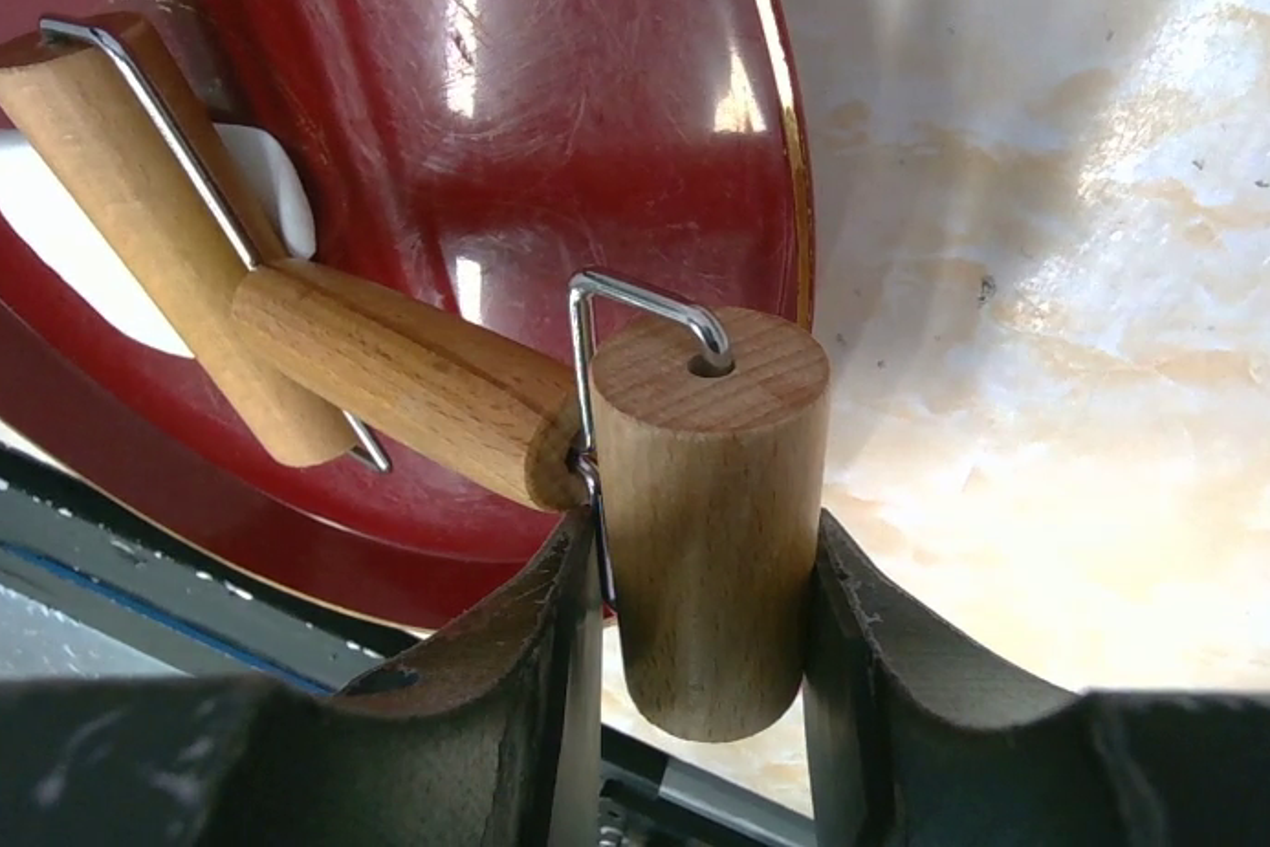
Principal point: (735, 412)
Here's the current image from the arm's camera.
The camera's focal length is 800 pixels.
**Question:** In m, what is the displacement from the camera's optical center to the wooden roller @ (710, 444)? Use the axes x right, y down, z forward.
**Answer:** (-0.003, 0.004, 0.095)

